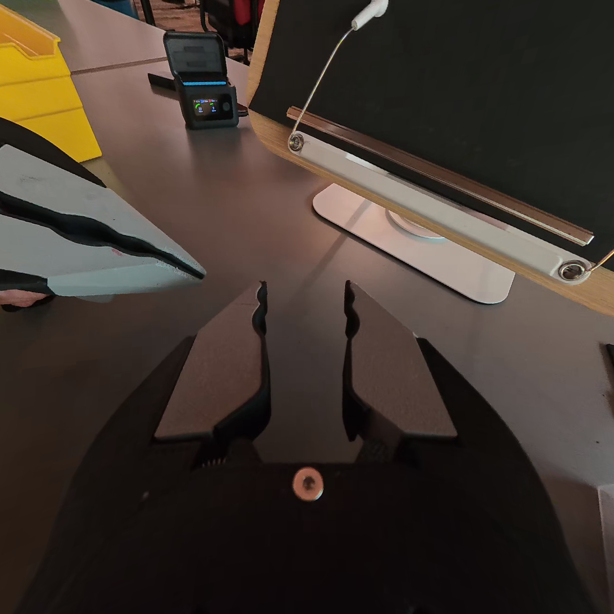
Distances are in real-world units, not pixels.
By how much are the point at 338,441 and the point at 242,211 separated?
244 mm

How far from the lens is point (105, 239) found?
0.135 meters

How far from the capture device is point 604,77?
13.0cm

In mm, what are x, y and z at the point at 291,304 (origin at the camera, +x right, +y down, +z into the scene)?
(-14, -2, 221)

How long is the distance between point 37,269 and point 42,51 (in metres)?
0.317

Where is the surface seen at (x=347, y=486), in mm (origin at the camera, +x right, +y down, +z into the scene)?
(8, 34, 49)

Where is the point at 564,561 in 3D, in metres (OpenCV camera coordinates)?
(0.044, 0.043, 0.044)

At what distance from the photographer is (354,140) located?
18.4 cm

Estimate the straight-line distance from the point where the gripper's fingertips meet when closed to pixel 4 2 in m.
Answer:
1.147

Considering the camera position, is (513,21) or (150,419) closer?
(150,419)

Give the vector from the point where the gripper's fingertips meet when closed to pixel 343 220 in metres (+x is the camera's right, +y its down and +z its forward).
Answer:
(0.042, -0.083, 0.135)

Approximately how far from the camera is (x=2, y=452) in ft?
0.472

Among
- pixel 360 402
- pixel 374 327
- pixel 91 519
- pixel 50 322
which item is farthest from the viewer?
pixel 50 322

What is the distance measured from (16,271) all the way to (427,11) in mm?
253

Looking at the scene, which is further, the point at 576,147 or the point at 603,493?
the point at 603,493

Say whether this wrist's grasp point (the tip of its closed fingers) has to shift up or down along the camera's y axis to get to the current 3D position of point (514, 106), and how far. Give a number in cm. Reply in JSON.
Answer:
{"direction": "up", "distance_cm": 10.0}

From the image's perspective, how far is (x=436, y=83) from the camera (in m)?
0.159

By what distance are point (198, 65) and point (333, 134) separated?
1.061ft

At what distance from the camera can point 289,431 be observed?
0.165m

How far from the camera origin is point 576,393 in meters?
0.201

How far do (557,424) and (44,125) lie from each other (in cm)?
52.1

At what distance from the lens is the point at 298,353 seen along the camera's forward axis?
0.643 feet

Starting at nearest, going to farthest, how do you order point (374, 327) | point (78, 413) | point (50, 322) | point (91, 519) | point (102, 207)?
point (91, 519) < point (374, 327) < point (102, 207) < point (78, 413) < point (50, 322)

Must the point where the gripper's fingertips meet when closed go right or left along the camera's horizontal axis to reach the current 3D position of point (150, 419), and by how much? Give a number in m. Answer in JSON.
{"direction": "left", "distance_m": 0.039}

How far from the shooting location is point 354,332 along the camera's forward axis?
0.334 feet

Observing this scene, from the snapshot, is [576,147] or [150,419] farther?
[576,147]

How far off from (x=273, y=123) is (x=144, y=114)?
0.308 meters
